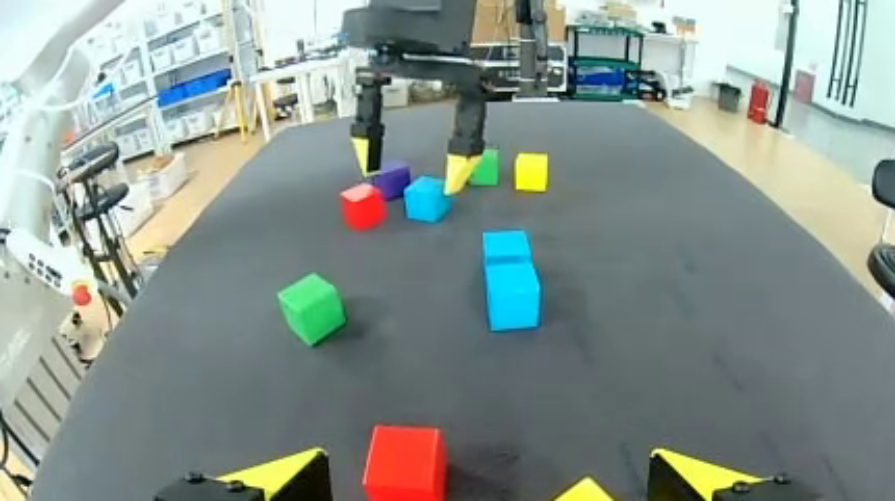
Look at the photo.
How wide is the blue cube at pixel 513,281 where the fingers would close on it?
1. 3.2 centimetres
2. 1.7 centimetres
1.
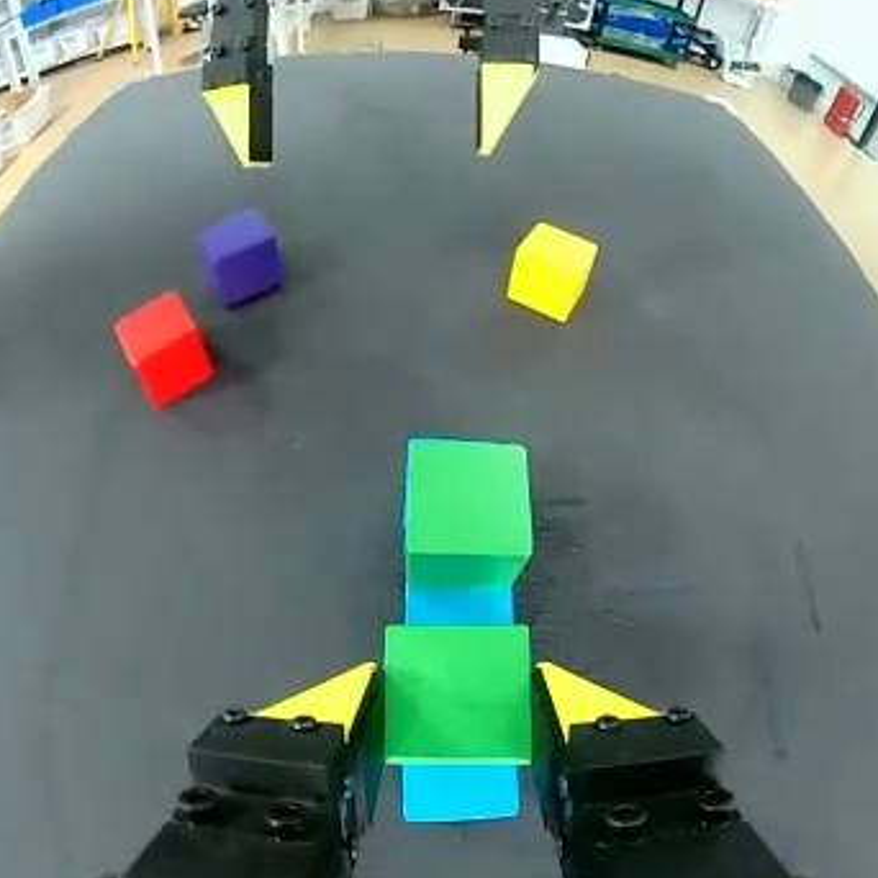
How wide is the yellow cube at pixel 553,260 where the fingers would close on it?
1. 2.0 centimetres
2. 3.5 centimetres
2.
